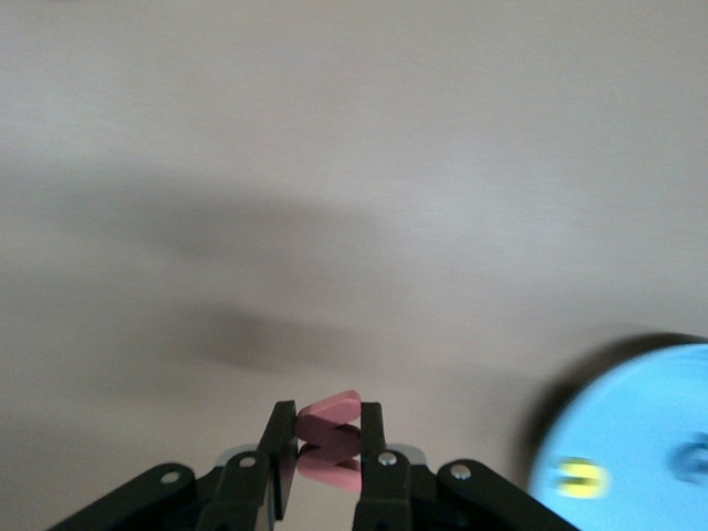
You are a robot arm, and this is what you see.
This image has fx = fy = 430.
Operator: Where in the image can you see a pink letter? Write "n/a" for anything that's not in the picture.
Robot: (329, 427)
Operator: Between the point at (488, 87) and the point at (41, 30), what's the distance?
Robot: 262 mm
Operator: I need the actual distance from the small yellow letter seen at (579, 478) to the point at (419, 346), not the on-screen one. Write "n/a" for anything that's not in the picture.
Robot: 135 mm
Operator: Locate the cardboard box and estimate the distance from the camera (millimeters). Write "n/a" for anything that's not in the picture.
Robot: n/a
